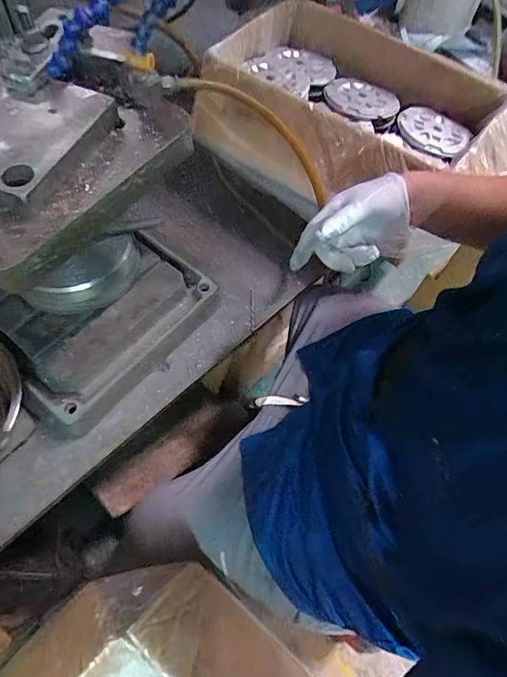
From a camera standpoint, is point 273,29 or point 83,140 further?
point 273,29

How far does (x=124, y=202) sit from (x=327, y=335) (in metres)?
0.37

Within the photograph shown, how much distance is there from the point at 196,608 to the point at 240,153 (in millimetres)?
658

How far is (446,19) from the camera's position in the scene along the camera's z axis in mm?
1030

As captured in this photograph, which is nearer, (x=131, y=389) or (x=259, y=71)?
(x=131, y=389)

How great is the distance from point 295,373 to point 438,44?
0.94 metres

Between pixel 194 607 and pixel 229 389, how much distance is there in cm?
64.1

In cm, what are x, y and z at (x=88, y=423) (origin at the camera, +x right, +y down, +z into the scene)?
(-23.1, 11.9, 60.0)

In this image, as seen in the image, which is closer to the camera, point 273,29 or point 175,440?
point 273,29

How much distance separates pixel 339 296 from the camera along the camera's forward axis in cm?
73.6

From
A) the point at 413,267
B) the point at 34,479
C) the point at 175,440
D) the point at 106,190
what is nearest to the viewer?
the point at 106,190

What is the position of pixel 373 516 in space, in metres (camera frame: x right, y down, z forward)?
(0.096, 0.142, 0.341)

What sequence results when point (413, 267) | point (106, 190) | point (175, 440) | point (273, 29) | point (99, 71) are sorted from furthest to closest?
1. point (175, 440)
2. point (273, 29)
3. point (413, 267)
4. point (99, 71)
5. point (106, 190)

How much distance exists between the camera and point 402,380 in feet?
1.18

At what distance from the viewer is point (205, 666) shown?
409 mm

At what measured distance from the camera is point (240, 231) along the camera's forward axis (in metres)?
0.78

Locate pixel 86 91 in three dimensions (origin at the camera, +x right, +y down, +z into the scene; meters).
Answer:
(-0.167, -0.247, 0.427)

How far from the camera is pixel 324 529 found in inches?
18.68

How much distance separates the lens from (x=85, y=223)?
0.40m

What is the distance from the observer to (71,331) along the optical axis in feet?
1.93

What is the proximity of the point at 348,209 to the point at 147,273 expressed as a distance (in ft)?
1.07

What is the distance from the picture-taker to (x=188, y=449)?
980 mm

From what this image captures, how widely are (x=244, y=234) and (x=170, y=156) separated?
0.34 metres
